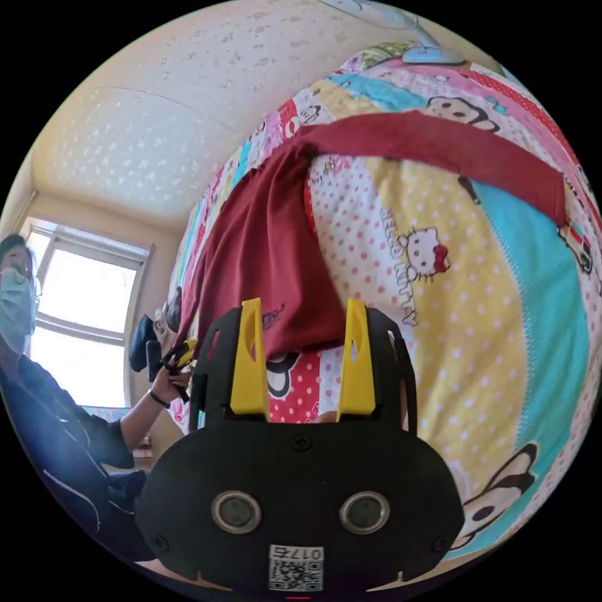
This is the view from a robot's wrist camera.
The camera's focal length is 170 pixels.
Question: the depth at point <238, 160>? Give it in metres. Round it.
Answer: About 0.69 m.

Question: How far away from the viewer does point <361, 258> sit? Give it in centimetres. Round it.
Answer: About 18 cm.

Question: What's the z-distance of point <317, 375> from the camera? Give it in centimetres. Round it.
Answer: About 19 cm.

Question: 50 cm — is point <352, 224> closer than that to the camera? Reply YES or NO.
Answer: YES.

